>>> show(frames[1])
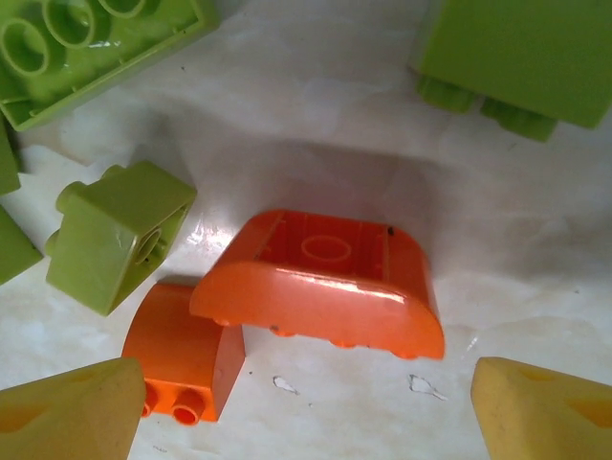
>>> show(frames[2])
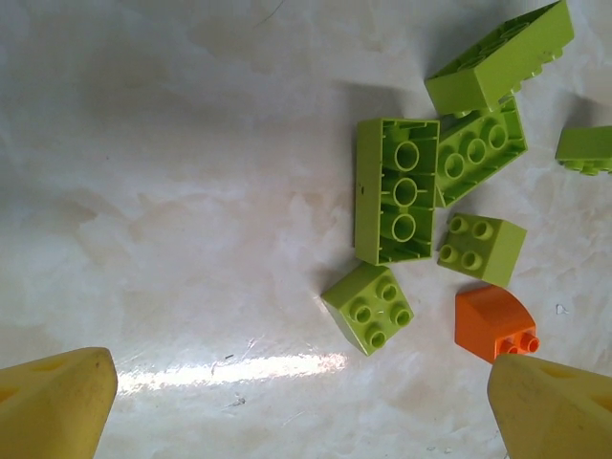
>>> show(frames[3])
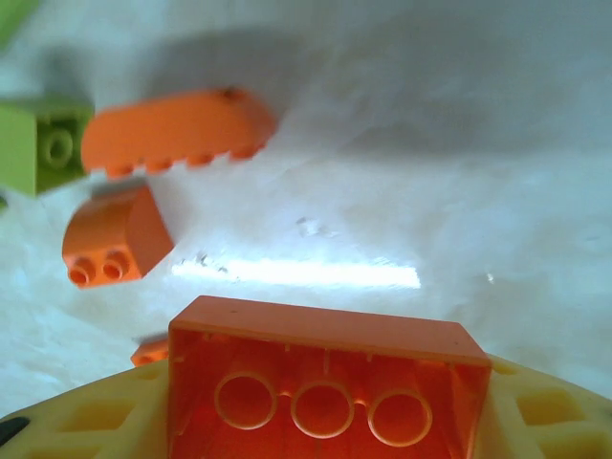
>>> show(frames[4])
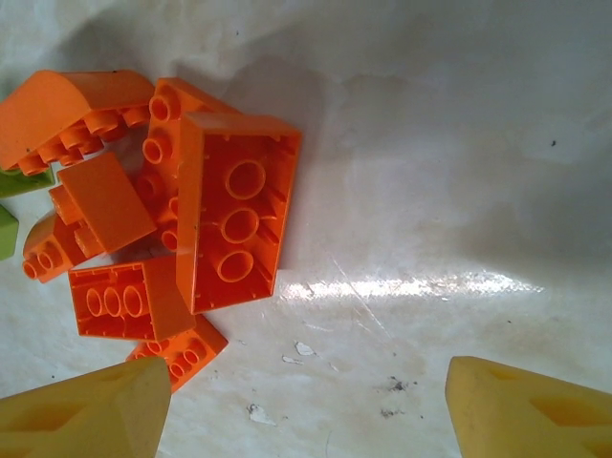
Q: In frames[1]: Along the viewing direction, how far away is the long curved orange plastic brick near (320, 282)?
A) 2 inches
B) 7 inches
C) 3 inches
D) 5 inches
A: C
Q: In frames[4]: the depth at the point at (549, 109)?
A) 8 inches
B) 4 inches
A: B
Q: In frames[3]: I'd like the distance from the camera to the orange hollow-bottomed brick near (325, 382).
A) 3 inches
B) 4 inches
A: A
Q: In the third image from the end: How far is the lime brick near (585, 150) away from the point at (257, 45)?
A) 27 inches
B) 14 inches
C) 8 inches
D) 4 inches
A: C
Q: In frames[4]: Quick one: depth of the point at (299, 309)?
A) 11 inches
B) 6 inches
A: B
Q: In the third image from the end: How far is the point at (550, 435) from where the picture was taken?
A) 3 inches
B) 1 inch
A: A
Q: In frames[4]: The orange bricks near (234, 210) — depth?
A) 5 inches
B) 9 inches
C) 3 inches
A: A
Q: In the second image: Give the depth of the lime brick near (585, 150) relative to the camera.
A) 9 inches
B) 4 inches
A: A
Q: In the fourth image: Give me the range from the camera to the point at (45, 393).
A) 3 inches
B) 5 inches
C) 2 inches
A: A
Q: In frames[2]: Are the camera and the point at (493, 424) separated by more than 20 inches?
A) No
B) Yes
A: A
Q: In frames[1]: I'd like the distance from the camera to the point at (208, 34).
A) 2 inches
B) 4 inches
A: B
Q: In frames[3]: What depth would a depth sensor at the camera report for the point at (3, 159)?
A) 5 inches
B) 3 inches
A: A
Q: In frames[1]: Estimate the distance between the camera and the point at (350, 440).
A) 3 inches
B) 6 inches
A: B
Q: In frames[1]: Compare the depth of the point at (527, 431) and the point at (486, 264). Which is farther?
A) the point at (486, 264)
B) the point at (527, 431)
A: A
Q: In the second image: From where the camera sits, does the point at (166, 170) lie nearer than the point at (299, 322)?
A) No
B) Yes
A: B
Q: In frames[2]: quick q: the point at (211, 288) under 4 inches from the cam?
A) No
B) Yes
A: A
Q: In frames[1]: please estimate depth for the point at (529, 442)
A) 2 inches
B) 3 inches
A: B
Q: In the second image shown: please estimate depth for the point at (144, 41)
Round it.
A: 5 inches
